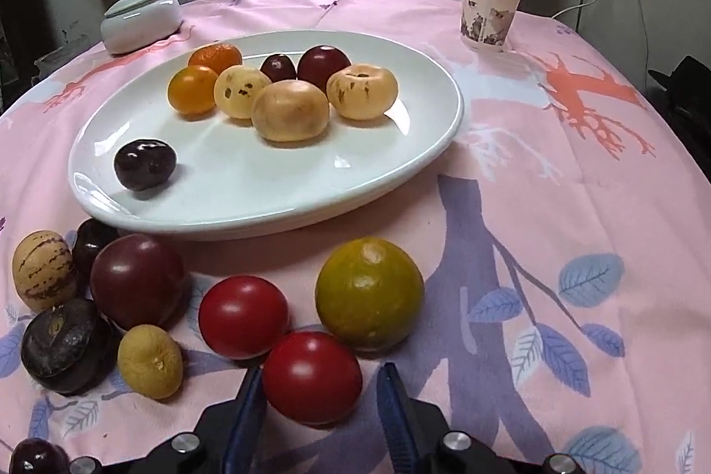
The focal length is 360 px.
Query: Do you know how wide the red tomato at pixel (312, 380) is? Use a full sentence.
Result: The red tomato at pixel (312, 380) has a width of 0.032 meters.
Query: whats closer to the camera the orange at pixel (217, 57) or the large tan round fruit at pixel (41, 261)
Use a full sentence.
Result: The nearer to the camera, of the orange at pixel (217, 57) and the large tan round fruit at pixel (41, 261), is the large tan round fruit.
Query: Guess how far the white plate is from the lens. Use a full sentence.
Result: Seen from the camera, the white plate lies at a depth of 0.185 meters.
